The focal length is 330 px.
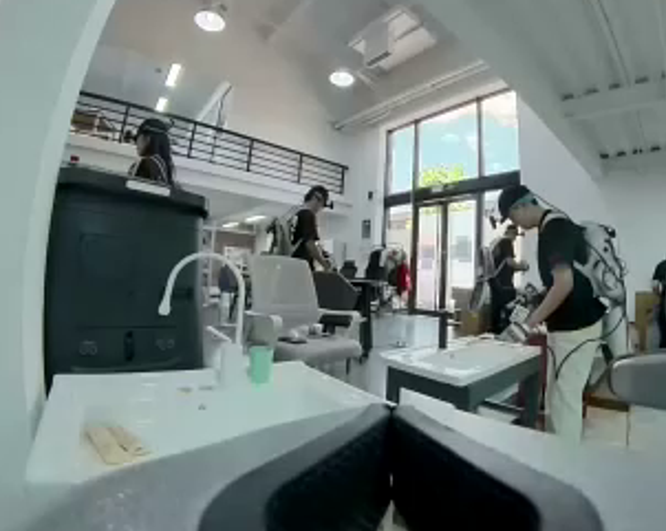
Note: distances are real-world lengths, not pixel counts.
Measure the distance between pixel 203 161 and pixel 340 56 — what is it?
131.11 inches

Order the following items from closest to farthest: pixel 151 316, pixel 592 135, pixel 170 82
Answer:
pixel 151 316 → pixel 592 135 → pixel 170 82

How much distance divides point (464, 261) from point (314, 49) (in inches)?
196.10

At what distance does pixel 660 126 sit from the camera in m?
2.461

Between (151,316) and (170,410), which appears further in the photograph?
(151,316)

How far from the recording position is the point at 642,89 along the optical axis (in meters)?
1.914

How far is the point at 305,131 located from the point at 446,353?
6517 mm

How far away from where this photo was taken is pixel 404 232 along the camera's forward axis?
6582 millimetres

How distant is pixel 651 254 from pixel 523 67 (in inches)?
128.30

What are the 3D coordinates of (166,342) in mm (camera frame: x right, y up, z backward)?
(-523, -243, -1010)

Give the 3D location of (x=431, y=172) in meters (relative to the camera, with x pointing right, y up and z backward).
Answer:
(1.880, 1.807, -6.112)

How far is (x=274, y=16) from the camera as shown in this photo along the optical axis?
16.536 feet

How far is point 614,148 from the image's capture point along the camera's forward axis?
325.9 centimetres

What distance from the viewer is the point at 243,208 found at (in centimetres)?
638.5

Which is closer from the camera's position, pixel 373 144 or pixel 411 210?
pixel 411 210

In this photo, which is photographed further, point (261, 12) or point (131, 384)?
point (261, 12)

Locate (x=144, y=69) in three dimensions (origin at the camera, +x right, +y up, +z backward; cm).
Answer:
(-332.9, 326.0, -491.8)

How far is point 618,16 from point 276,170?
6042 mm

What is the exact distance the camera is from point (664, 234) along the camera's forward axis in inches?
119.07

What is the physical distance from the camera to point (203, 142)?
5795mm

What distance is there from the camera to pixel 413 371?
47.56 inches

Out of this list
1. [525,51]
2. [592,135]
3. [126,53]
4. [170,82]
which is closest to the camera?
[525,51]

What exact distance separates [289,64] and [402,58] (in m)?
2.324
